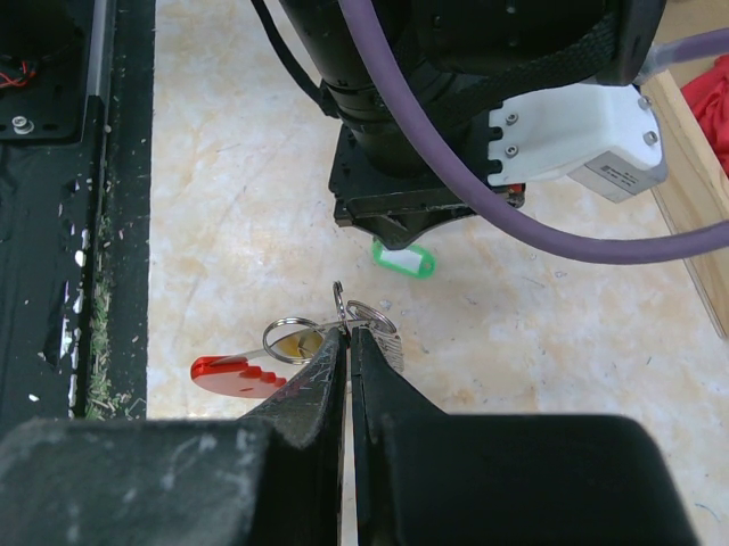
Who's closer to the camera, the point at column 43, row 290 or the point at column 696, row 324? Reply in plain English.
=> The closer one is the point at column 43, row 290.
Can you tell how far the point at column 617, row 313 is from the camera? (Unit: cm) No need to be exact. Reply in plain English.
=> About 35 centimetres from the camera.
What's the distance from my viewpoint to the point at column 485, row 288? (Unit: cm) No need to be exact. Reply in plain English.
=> 34 centimetres, roughly.
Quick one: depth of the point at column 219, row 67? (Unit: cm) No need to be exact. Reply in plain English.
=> About 39 centimetres.
